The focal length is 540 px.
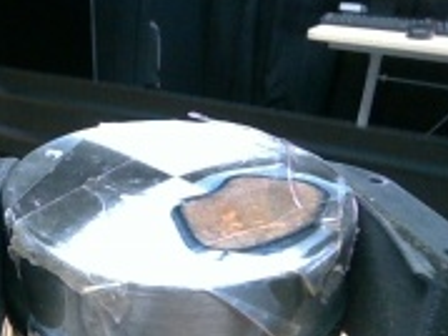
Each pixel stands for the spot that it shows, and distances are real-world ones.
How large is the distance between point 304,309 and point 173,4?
5.946 feet

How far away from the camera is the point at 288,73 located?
217.4 centimetres

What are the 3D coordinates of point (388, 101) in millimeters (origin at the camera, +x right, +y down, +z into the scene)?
(514, -213, 1869)

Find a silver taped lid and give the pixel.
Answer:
(178, 224)

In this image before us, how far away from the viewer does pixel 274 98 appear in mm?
2226

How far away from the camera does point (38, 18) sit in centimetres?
138.5

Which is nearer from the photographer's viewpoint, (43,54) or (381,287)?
(381,287)

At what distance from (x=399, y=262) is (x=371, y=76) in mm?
1850

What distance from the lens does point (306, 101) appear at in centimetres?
217.4

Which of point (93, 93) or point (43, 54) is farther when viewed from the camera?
point (43, 54)

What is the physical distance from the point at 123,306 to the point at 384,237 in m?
0.041

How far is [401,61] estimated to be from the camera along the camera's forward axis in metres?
1.813

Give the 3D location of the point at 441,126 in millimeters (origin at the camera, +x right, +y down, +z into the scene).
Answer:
(650, -127, 1817)

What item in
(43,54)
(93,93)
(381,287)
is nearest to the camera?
(381,287)

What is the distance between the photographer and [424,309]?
0.256ft

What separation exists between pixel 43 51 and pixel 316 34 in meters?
0.759

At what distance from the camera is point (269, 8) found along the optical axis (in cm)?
216.9

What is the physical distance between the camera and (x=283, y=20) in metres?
2.133
